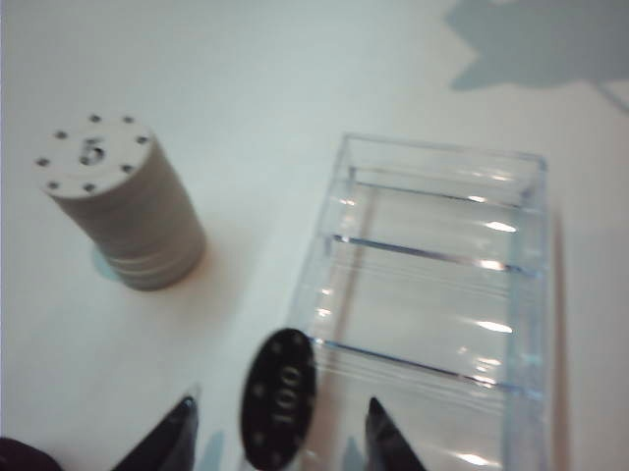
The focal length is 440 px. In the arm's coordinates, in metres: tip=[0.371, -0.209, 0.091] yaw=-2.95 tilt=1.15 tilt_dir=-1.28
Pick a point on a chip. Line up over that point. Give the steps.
Chip: at (278, 396)
Spot straight below the gripper: (326, 460)
Offset right in the picture ≈ -0.007 m
Offset up in the picture ≈ 0.011 m
Picture right, in the arm's axes = (cos(yaw), sin(yaw)) = (cos(-2.95), sin(-2.95)) = (-0.982, -0.190)
Picture up, in the arm's axes = (-sin(yaw), cos(yaw)) = (0.190, -0.982)
Move = offset right × picture right + offset up × picture up = -0.007 × (-0.982, -0.190) + 0.011 × (0.190, -0.982) = (0.009, -0.009) m
New position = tip + move = (0.371, -0.209) + (0.009, -0.009) = (0.380, -0.218) m
Length of the move = √(0.009² + (-0.009)²) = 0.013 m
Lined up before moving (within 0.02 m)? 0.013 < 0.02, so yes
